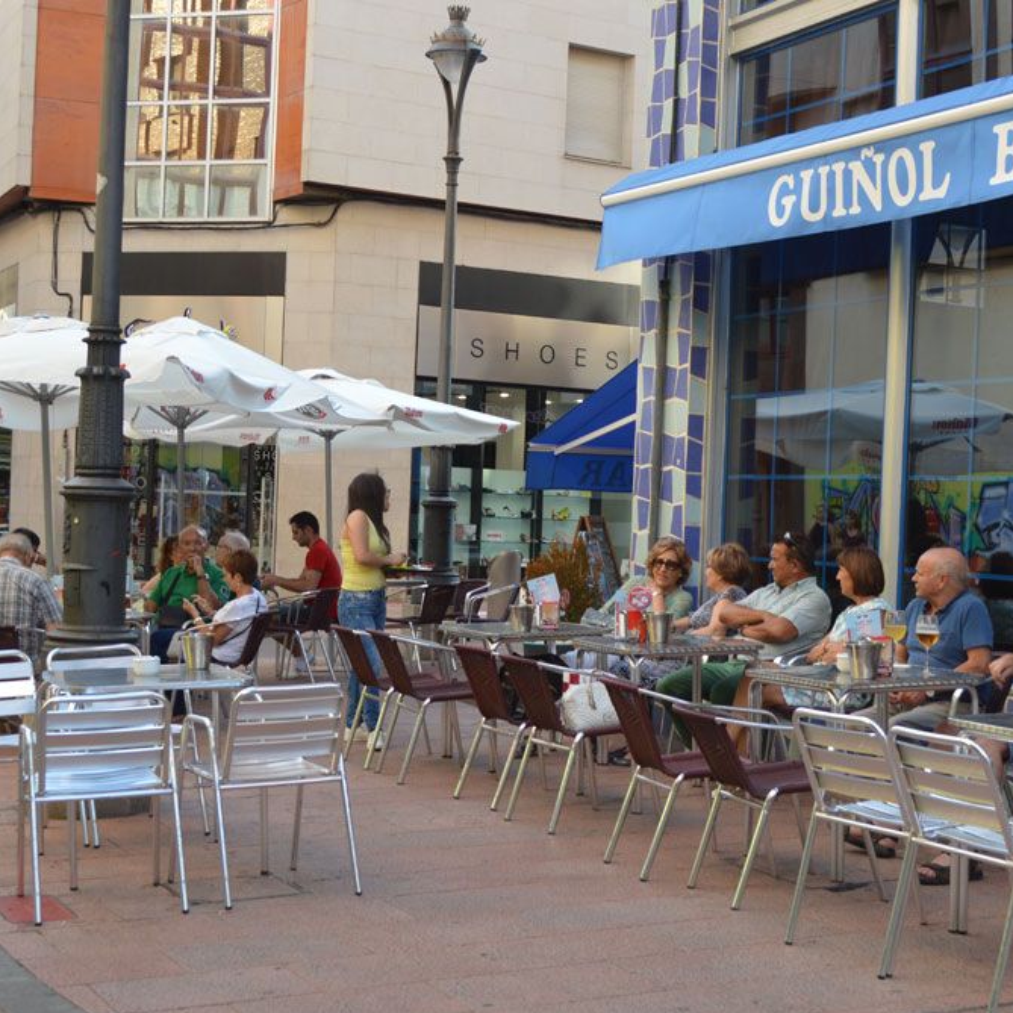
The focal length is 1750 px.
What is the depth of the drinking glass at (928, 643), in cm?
826.6
